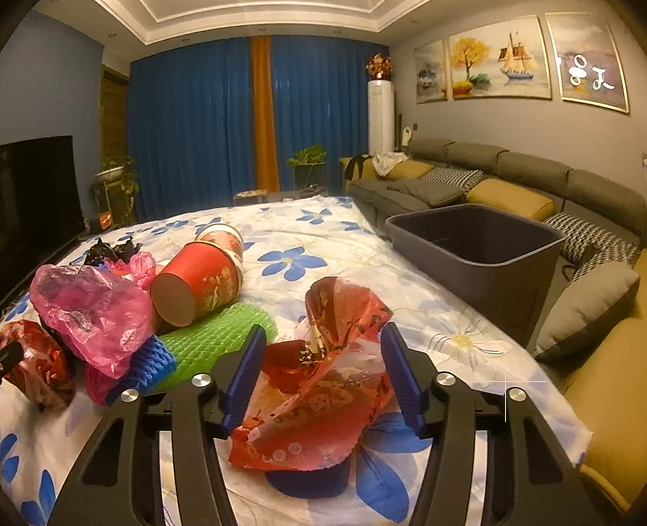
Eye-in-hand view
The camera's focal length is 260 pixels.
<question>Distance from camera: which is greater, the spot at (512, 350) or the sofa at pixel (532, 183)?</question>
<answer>sofa at pixel (532, 183)</answer>
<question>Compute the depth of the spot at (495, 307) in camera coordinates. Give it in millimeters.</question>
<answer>226</answer>
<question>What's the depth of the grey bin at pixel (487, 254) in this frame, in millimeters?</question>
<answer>423</answer>
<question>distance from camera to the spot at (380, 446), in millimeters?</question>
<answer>125</answer>
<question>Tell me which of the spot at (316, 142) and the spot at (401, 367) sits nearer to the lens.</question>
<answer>spot at (401, 367)</answer>
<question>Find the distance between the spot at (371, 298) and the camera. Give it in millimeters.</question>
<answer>133</answer>
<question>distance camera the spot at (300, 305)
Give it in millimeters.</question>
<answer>267</answer>
